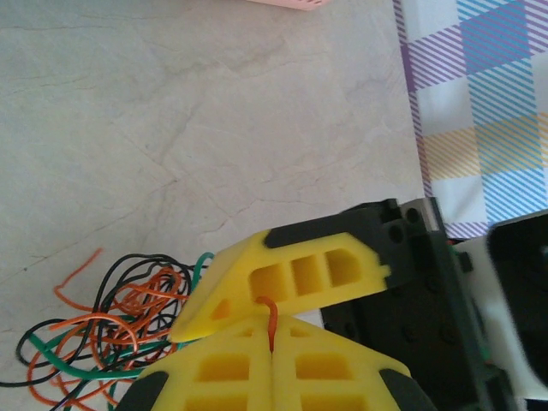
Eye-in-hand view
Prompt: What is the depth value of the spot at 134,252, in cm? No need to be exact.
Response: Around 22 cm.

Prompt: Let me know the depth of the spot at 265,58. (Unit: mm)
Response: Around 326 mm.

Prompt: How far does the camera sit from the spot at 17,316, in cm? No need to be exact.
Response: Around 18 cm.

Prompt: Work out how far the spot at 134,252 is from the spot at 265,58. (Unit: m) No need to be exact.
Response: Around 0.22 m.

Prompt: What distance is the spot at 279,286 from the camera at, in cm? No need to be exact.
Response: Around 10 cm.

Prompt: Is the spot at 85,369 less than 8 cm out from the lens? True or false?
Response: False.

